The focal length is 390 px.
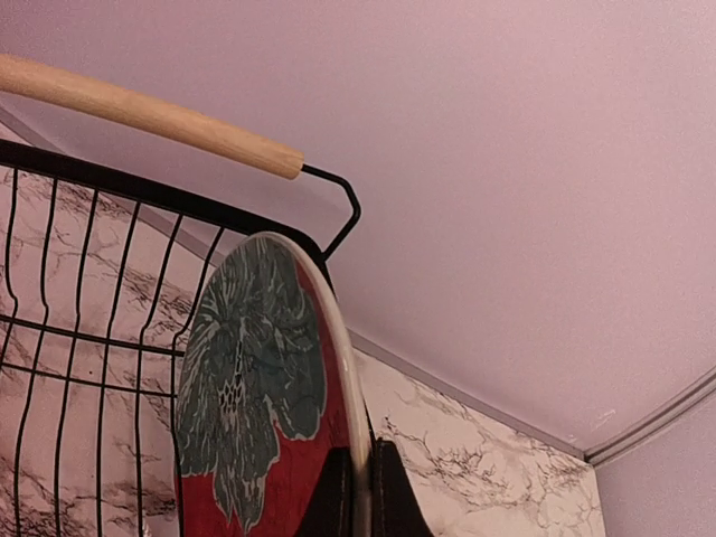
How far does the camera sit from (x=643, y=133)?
0.910 feet

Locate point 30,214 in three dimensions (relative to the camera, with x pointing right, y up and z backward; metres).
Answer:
(-0.314, 0.051, -0.287)

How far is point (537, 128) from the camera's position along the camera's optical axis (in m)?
0.300

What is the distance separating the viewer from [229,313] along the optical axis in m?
0.207

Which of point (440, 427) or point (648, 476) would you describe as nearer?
point (440, 427)

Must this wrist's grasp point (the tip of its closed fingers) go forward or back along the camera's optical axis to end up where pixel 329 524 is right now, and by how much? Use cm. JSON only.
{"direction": "back", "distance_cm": 3.4}

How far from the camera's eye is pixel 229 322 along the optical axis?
20.7 cm

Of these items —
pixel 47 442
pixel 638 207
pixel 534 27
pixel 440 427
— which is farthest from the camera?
pixel 440 427

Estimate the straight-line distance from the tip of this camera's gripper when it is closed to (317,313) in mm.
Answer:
46

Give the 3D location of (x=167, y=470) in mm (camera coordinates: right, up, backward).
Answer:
(-131, -147, -229)

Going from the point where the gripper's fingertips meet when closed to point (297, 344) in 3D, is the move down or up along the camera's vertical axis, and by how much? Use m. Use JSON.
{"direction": "up", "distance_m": 0.021}

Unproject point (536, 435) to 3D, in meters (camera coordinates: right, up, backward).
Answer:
(0.284, -0.258, -0.500)

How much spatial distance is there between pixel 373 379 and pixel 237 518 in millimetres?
256

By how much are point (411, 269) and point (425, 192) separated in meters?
0.087

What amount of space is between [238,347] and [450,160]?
24.4cm

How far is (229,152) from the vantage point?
0.193m

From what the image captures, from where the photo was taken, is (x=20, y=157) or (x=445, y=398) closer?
(x=20, y=157)

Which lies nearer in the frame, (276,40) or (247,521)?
(247,521)

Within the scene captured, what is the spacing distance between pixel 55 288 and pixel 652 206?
0.577 metres

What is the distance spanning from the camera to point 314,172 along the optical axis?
0.226m

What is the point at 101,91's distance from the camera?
0.149m

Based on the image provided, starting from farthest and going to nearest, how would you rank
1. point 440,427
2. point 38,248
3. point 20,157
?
point 440,427, point 38,248, point 20,157

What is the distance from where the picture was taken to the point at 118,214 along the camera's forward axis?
35.6cm

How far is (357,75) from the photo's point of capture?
0.987ft

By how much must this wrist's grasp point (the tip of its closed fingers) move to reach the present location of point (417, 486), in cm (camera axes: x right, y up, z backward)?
(6.6, -16.8, -24.4)

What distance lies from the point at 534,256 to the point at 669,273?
0.629 feet

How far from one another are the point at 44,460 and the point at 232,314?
17.6 centimetres
